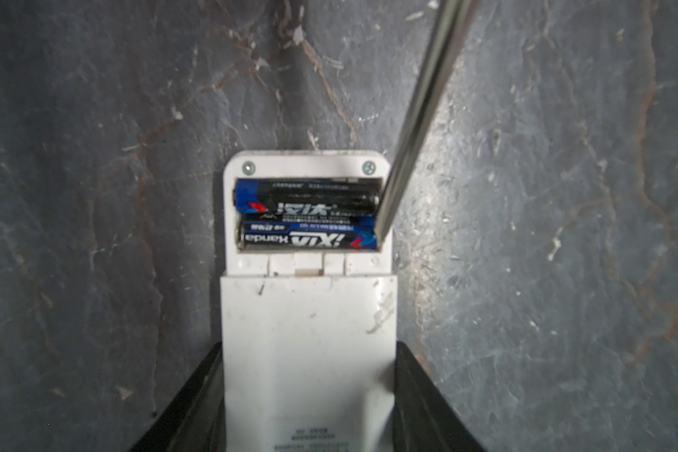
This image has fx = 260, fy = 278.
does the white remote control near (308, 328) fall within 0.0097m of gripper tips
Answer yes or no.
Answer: no
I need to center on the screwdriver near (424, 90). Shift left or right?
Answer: right
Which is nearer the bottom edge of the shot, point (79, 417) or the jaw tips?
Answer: point (79, 417)
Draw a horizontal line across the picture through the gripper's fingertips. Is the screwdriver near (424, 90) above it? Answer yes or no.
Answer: yes
